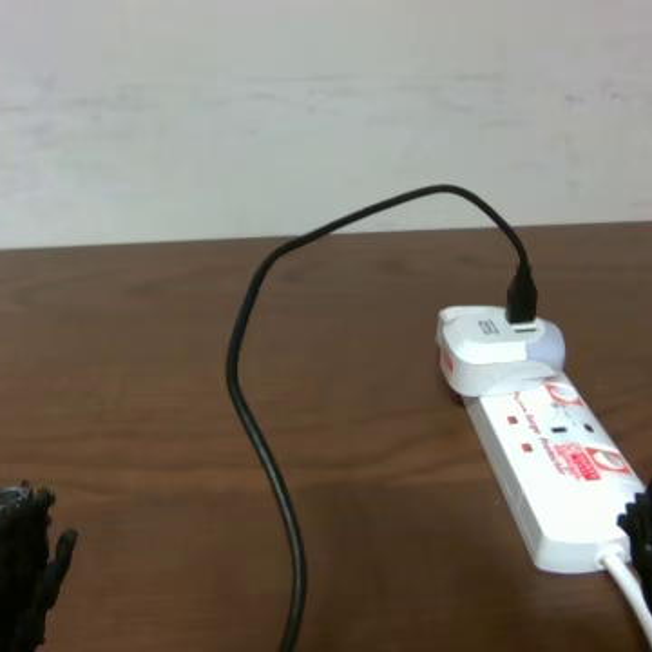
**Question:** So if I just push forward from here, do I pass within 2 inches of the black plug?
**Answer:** no

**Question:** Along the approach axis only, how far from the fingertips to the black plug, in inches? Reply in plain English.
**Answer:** 9.7 inches.

